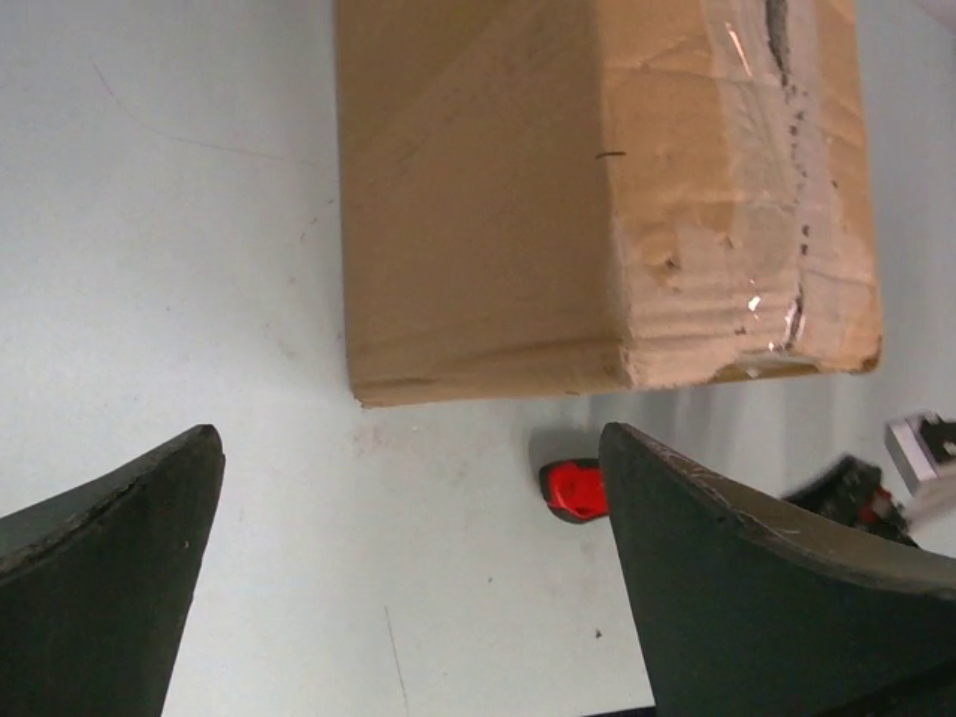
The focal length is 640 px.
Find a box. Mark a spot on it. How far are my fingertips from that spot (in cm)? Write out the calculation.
Where the fingertips would meet: pixel (409, 436), depth ≈ 14.9 cm
Box: pixel (607, 205), depth ≈ 17.3 cm
Forward = object depth − fingertip depth = 17.3 − 14.9 = 2.4 cm
Right of the fingertips ≈ 5.3 cm
Down from the fingertips ≈ -5.9 cm
Total distance = √(forward² + right² + down²) = √(2.4² + 5.3² + (-5.9)²) = 8.3 cm
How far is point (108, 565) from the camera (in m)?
0.09
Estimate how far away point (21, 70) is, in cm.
28.5
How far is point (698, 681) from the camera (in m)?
0.10
